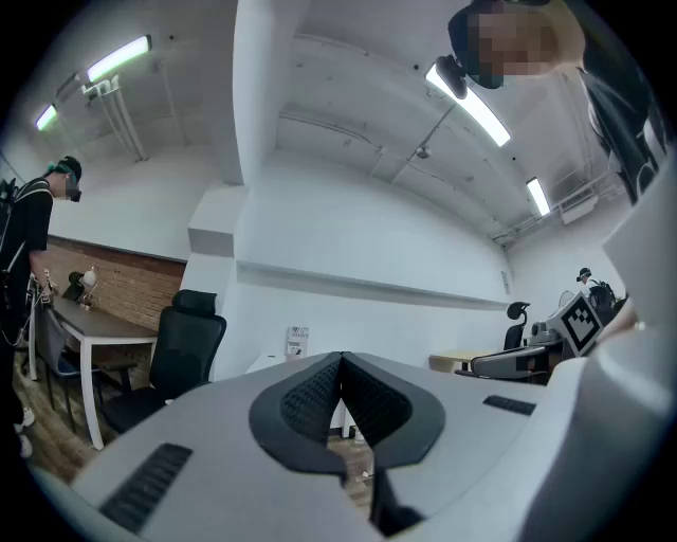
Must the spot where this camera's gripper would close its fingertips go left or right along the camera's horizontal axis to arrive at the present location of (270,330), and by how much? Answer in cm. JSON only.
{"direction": "left", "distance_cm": 59.5}

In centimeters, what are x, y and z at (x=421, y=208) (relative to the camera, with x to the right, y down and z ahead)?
(134.0, -102.6, 233.0)

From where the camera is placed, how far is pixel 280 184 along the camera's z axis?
161.0 cm

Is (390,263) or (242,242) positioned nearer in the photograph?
(242,242)

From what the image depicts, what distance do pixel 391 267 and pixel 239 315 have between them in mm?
1559

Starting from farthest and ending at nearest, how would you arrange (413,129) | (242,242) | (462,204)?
(462,204) → (413,129) → (242,242)

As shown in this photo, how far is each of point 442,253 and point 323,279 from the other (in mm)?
1797

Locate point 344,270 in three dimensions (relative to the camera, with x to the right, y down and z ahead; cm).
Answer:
(4.9, -0.5, 148.3)

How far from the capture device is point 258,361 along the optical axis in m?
0.901

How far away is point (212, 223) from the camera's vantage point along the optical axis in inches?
41.43

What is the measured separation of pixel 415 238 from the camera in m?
1.987

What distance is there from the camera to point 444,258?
2.081 m

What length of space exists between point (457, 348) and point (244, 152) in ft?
10.926

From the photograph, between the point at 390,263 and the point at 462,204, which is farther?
the point at 462,204

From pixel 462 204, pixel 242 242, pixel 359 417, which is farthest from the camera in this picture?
pixel 462 204

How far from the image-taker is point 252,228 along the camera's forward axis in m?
1.339

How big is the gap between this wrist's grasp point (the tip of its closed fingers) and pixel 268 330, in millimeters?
1371

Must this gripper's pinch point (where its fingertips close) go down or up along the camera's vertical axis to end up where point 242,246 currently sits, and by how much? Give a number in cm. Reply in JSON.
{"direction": "up", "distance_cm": 27.0}

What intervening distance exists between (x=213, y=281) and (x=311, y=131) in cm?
203.6

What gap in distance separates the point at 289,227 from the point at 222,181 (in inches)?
31.67

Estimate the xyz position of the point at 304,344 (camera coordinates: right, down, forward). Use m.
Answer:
(-0.298, 0.628, 1.274)

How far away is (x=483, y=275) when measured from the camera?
2.376 m

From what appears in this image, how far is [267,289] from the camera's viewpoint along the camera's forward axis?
1365mm

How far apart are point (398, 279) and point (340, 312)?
0.714 metres

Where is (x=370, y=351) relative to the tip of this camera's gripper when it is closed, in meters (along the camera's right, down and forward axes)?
(0.304, 0.745, 1.349)

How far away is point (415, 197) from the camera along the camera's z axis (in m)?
2.385

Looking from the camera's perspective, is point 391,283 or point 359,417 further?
point 391,283
